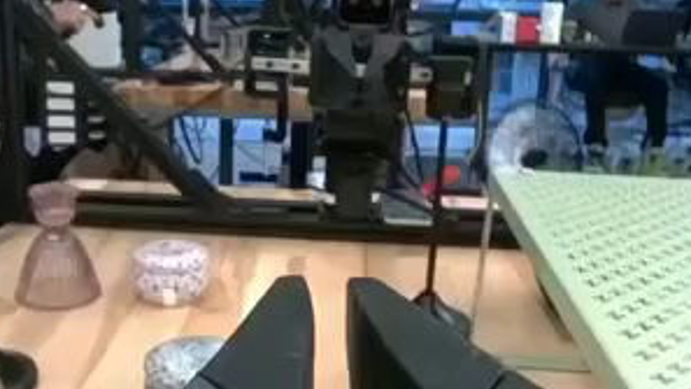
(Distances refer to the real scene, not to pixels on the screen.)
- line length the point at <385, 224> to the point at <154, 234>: 9.2 inches
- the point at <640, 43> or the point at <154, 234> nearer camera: The point at <154, 234>
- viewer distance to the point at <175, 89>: 69.1 inches
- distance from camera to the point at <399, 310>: 3.7 inches
